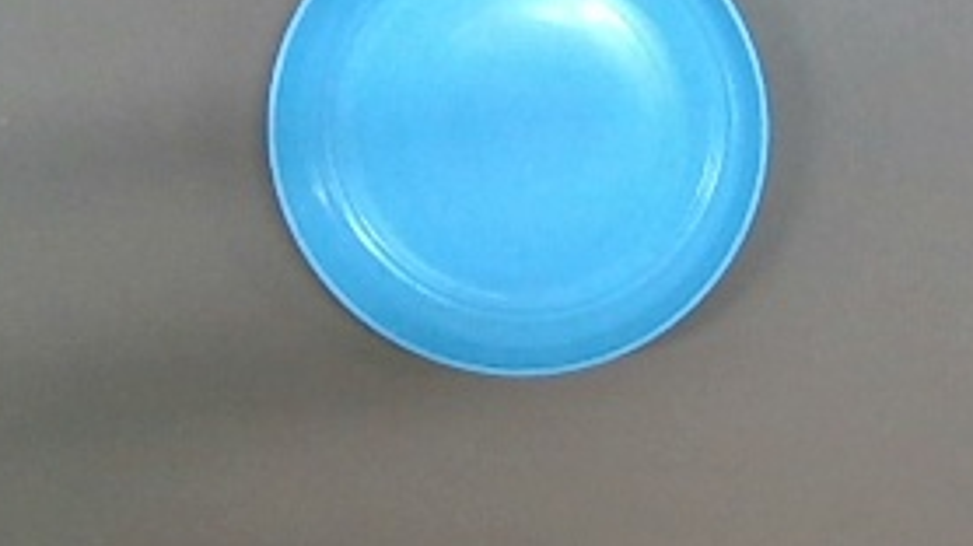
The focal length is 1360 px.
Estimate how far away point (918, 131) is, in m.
0.562
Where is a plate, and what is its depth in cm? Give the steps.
Position in the image: (516, 78)
Edge pixels: (271, 127), (768, 127)
Size in pixels = 768 - 271 = 497 px
Real size: about 19.7 cm
Depth = focal length * real size / size in pixels = 1360 * 19.7 / 497 = 53.9 cm
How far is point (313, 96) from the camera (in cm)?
53.7
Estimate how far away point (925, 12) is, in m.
0.555
